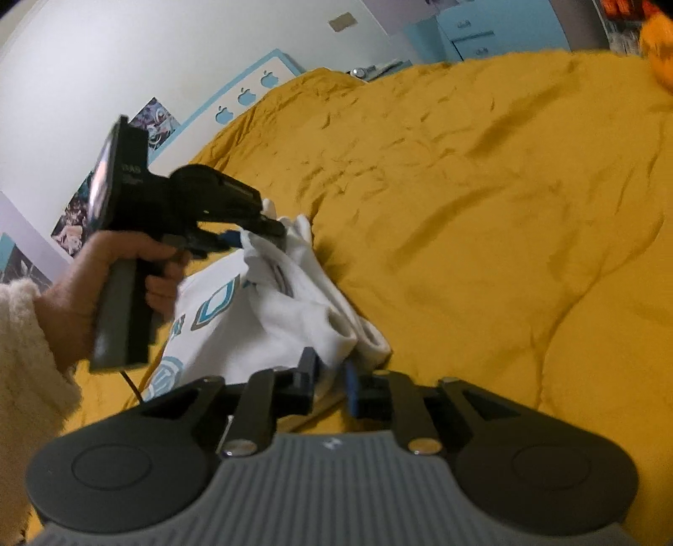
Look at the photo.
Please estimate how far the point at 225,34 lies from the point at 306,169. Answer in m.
1.66
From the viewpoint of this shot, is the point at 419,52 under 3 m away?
yes
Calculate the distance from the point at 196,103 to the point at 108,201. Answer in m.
1.87
